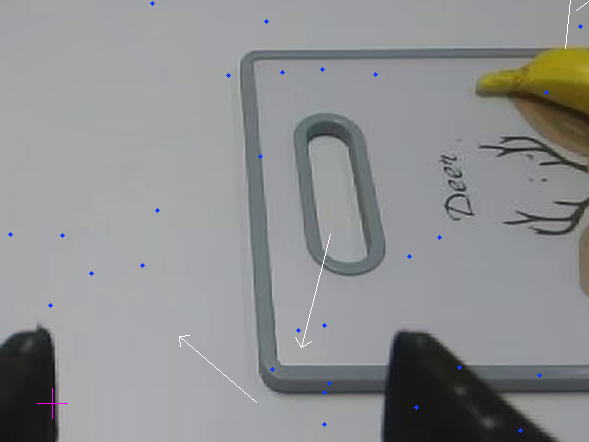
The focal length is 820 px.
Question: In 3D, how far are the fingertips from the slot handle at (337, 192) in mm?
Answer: Looks like 334 millimeters.

